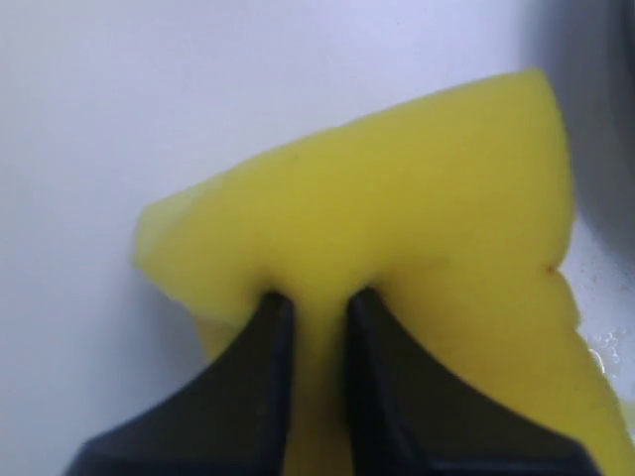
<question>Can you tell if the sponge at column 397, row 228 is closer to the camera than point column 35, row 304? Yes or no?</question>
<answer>yes</answer>
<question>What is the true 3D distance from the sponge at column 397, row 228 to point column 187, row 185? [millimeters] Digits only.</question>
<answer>71</answer>
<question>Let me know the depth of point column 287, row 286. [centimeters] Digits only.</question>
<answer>12.4</answer>
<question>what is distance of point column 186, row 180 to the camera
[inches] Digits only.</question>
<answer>6.3</answer>
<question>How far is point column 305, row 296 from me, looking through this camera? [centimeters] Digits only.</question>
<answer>12.2</answer>
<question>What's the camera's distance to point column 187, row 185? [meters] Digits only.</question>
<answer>0.159</answer>
